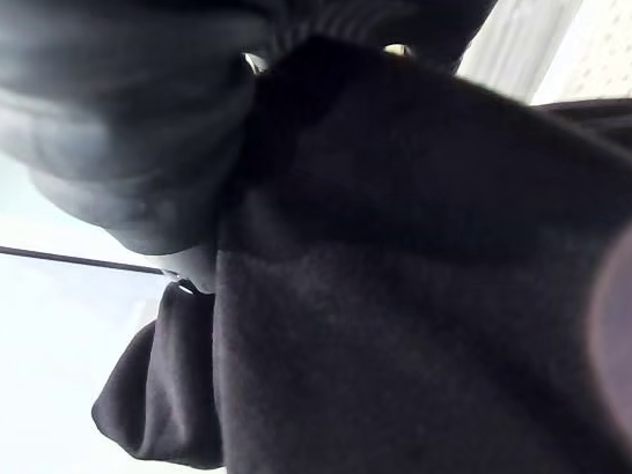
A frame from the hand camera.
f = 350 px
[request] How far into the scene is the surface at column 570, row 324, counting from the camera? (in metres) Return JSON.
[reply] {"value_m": 0.048}
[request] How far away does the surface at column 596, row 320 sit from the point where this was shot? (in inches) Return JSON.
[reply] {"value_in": 1.9}
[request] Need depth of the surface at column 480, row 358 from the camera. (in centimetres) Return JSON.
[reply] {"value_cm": 4.9}
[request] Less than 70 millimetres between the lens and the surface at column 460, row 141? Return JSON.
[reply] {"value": true}
